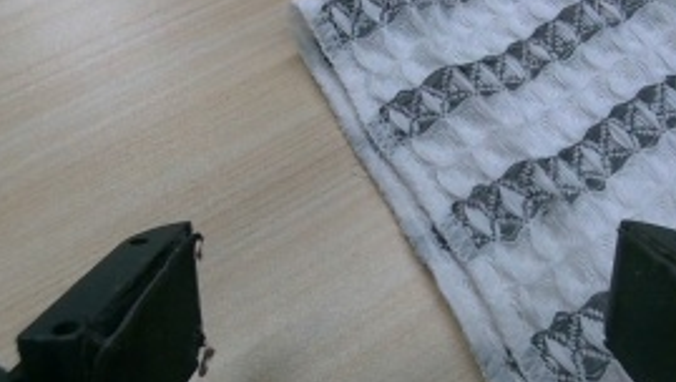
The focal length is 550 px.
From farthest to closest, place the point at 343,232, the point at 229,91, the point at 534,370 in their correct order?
the point at 229,91 → the point at 343,232 → the point at 534,370

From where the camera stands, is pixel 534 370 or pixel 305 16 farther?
pixel 305 16

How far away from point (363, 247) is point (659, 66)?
101 mm

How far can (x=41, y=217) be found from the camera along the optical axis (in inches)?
5.61

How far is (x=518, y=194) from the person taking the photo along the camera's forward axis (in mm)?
135

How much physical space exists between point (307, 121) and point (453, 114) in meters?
0.04

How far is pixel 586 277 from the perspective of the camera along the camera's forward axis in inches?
4.86

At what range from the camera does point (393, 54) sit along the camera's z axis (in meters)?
0.16

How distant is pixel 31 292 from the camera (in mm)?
132

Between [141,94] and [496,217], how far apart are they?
10.5 centimetres

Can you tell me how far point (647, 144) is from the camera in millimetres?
140

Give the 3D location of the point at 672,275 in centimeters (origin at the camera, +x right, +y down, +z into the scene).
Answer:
(4.7, 1.2, 7.5)

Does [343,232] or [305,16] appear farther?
[305,16]

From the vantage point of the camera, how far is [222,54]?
0.17 meters

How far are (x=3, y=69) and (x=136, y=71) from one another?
0.04 meters

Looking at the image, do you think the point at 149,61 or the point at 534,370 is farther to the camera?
the point at 149,61

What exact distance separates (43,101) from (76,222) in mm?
43

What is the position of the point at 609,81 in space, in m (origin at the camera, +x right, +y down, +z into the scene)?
(0.076, -0.031, 0.151)

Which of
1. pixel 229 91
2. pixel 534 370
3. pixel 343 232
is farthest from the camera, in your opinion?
pixel 229 91

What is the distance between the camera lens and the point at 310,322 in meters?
0.12

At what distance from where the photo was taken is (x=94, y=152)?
0.15 m

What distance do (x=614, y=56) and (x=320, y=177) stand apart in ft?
0.30

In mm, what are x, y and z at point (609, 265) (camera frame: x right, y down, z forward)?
(64, 17, 124)
